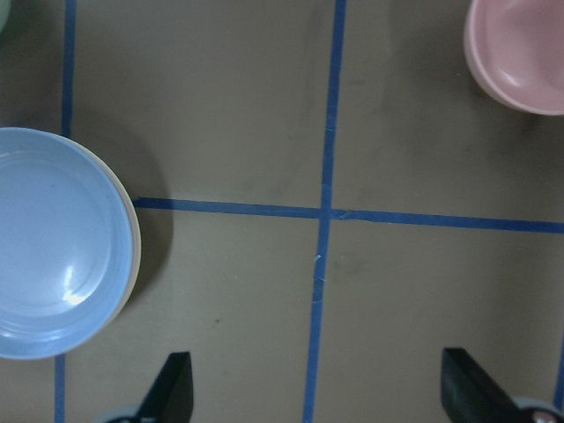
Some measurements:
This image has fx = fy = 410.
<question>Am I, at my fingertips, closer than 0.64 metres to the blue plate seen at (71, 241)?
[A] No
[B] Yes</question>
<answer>[B]</answer>
